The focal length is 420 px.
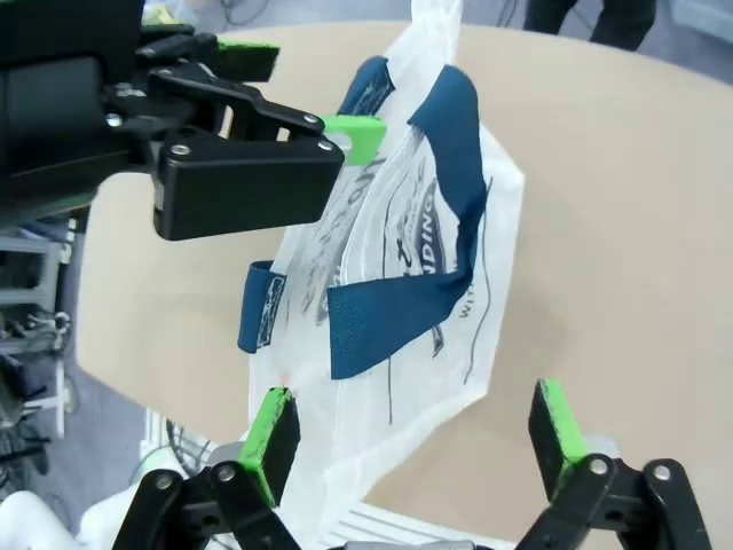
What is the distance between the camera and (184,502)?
0.275ft

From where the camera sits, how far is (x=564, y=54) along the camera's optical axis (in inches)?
15.83

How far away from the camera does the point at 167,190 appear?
0.354 ft

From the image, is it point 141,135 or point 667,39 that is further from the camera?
point 667,39

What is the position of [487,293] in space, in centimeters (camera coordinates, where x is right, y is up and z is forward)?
(11.9, -1.1, 42.0)

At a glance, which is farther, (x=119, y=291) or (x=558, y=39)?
(x=119, y=291)

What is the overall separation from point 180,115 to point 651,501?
0.172 m

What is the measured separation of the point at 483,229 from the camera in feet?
1.385

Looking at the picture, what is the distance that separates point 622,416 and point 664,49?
140.3 cm

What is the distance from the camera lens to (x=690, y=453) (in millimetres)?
341

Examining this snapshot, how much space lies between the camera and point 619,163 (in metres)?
0.383

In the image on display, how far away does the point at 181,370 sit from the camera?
529mm

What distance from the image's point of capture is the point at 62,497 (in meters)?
1.623

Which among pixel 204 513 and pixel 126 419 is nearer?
pixel 204 513

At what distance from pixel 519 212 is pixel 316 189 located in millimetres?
324

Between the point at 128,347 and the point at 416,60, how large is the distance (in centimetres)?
58.6

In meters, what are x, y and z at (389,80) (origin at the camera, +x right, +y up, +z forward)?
(0.008, 0.097, 0.184)
